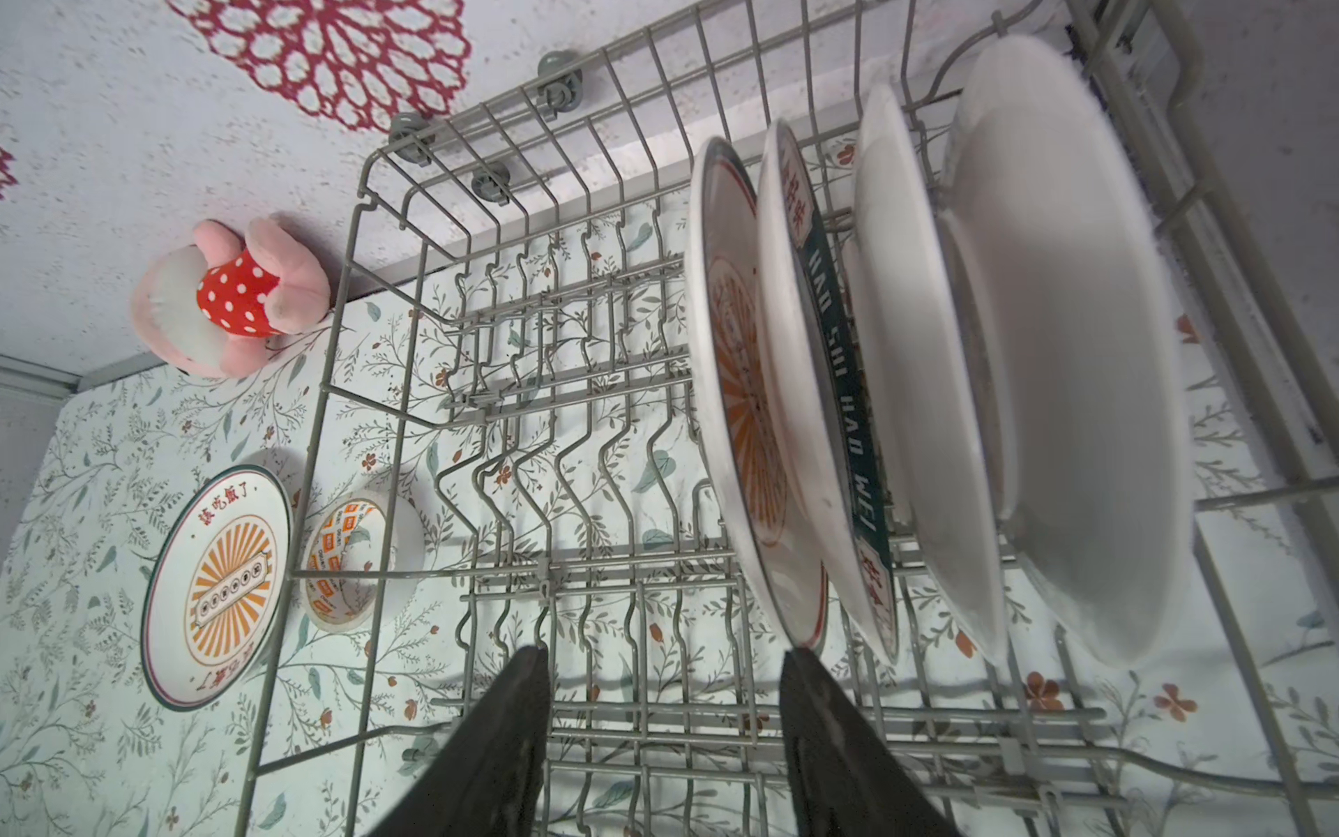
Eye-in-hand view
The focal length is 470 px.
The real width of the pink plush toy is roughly 4.4 inches.
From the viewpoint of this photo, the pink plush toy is 16.7 inches away.
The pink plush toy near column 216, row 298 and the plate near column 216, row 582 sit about 9.3 inches from each other.
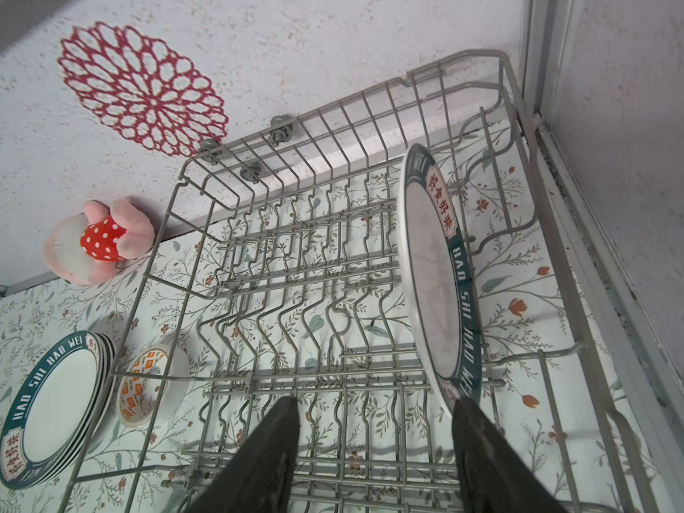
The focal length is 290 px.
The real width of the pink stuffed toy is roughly 4.2 inches.
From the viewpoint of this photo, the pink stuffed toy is 18.9 inches away.
